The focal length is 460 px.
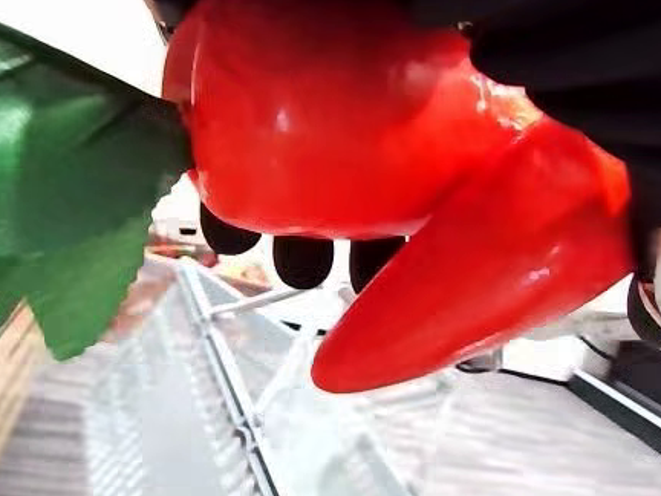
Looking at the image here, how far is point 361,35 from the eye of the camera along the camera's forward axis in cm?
8.7

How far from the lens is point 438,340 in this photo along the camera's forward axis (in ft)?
0.323

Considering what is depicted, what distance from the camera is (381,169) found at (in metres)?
0.090

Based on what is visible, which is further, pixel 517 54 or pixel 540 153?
pixel 540 153

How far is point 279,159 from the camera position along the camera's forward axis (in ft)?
0.283

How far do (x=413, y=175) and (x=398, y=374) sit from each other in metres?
0.046

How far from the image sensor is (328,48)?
86mm

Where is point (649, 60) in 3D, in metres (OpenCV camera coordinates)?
(0.037, -0.022, 0.053)

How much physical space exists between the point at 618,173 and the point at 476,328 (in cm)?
4.1

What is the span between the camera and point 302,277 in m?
0.145

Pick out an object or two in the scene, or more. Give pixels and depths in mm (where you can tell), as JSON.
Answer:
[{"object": "basket", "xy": [202, 456]}, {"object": "carrots", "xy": [338, 121], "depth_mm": 86}]

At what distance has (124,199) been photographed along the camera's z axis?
0.302ft

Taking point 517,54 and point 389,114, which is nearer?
point 517,54

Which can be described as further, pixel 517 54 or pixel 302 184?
pixel 302 184

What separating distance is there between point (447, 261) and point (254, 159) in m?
0.044

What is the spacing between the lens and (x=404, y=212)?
9.8 centimetres

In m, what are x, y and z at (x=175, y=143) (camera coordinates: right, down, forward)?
(-0.031, -0.021, 0.095)
